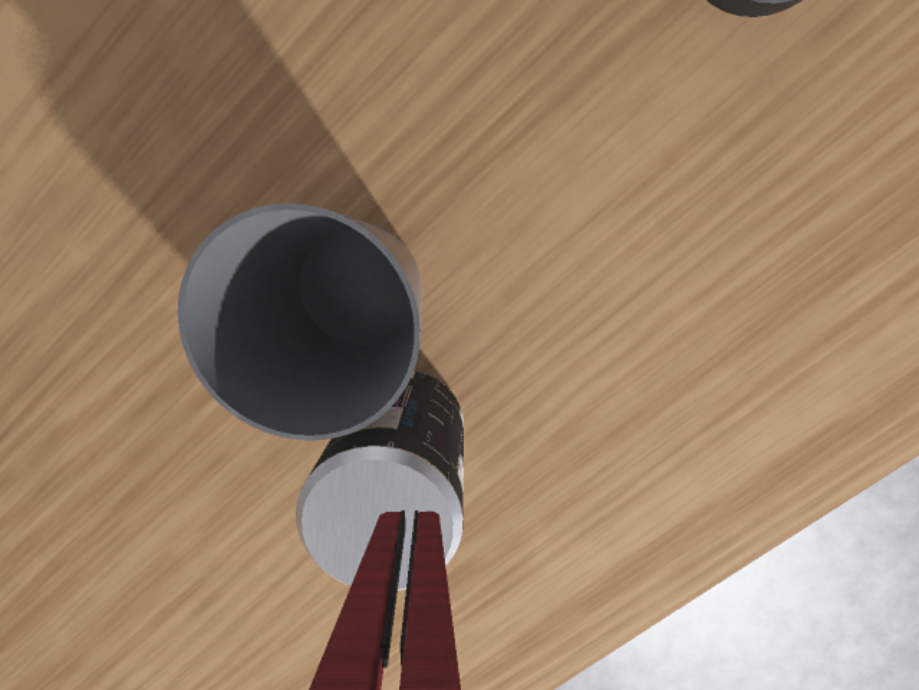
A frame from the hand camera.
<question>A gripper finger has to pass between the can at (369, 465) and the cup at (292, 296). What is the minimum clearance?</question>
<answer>around 0.9 centimetres</answer>
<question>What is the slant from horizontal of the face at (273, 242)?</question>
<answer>around 85 deg</answer>
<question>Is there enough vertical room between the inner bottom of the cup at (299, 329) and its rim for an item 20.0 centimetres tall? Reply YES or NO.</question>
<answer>NO</answer>
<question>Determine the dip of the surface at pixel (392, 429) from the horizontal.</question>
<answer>around 90 deg</answer>
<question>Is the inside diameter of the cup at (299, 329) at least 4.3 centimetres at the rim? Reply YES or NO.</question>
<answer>YES</answer>
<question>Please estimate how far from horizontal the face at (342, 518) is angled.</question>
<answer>around 0 deg</answer>
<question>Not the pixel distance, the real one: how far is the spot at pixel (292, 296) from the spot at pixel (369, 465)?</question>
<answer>around 12.5 centimetres</answer>
